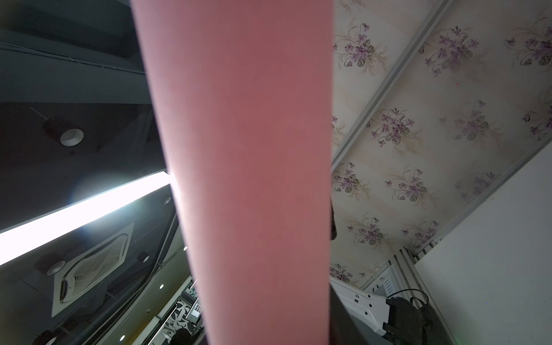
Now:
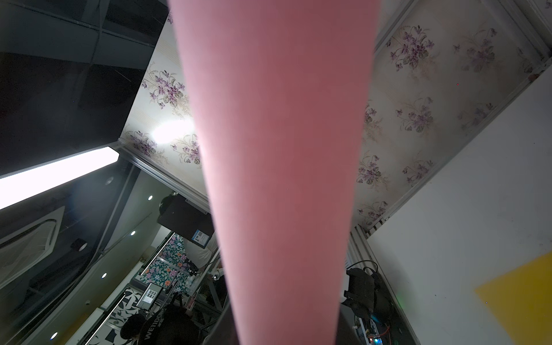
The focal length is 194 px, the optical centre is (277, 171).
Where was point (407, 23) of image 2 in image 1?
[442, 26]
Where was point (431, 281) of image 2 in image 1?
[501, 321]
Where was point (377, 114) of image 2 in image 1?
[415, 124]
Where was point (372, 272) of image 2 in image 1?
[421, 305]
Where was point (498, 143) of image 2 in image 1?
out of view
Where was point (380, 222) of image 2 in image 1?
[430, 246]
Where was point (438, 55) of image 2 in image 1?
[485, 53]
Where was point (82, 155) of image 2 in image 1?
[144, 179]
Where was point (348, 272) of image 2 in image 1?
[388, 301]
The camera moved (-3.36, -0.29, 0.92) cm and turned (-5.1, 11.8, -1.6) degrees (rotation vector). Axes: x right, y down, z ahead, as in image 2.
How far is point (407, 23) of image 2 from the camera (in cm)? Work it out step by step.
Match in image 1: (442, 26)
Lens distortion: small, but non-square pixels can throw off triangulation
Depth by eye ≈ 56.6 cm
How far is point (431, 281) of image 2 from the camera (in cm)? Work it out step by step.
Match in image 1: (501, 321)
Lens distortion: small, but non-square pixels can throw off triangulation
Depth by eye ≈ 46.5 cm
